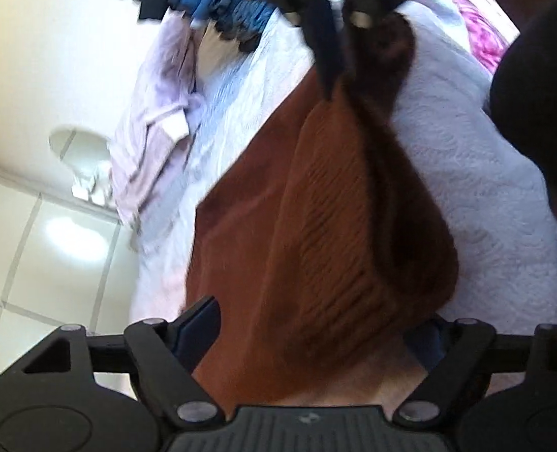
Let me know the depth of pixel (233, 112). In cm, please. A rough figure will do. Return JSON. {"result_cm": 59}
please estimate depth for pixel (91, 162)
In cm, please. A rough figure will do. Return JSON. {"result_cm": 201}
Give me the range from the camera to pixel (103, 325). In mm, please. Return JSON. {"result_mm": 2106}
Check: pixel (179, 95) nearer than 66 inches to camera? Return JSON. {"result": true}
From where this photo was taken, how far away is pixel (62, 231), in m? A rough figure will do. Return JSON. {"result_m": 2.19}
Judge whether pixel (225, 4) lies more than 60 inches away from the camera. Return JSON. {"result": false}
